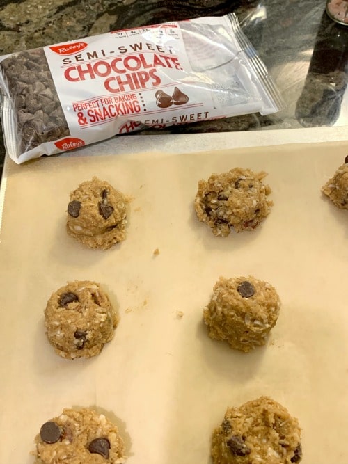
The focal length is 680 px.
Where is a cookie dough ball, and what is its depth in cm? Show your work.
Pixel: (79, 320)
Edges: (73, 358), (86, 280)
Size in pixels = sqrt((86 - 73)**2 + (358 - 280)**2) = 79 px
Real size ~ 5.2 cm
Distance from the camera = focal length * real size / size in pixels = 680 * 5.2 / 79 = 44.8 cm
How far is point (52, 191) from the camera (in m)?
0.508
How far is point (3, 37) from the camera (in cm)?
57.0
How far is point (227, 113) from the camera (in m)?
0.526
